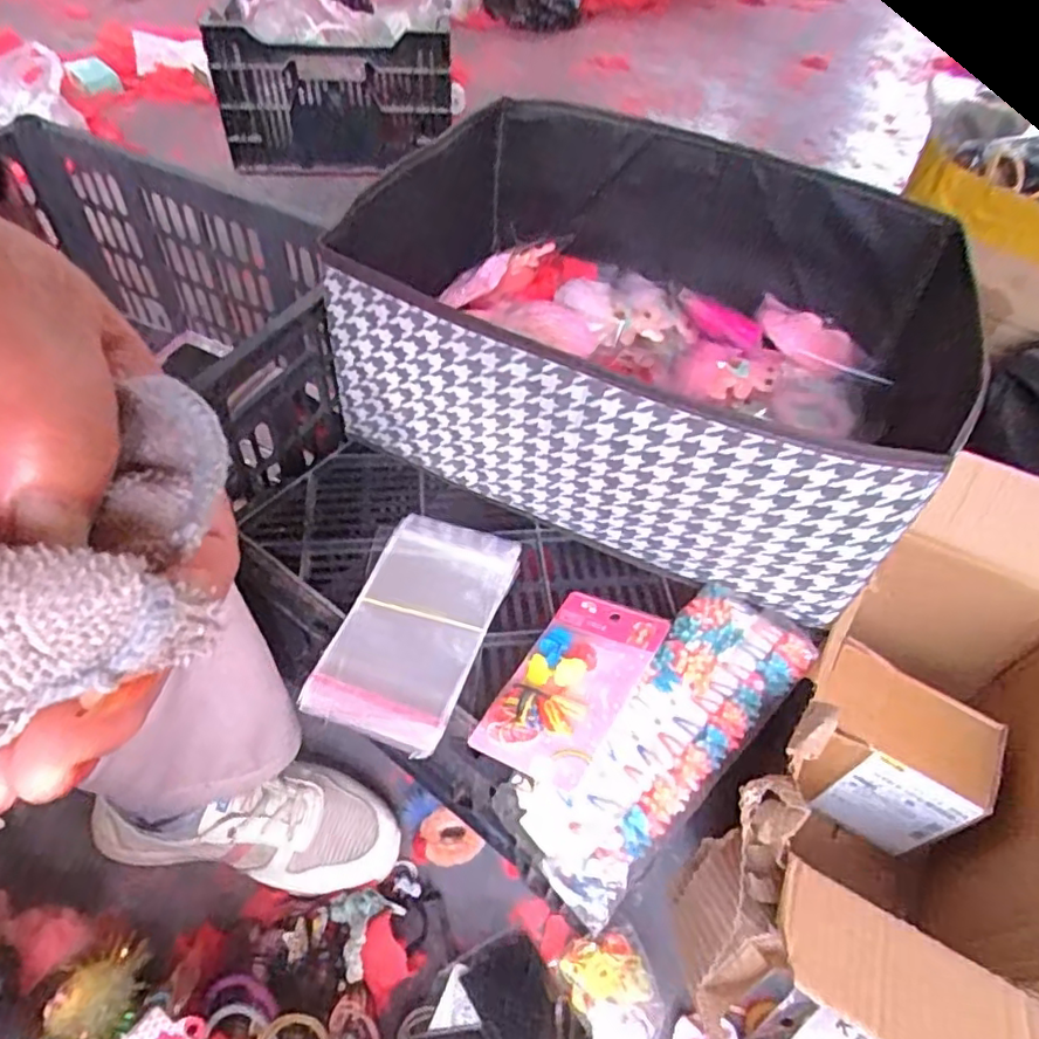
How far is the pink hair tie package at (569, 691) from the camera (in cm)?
44.4
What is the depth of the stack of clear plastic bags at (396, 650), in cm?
48.4
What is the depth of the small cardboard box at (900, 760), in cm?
55.1
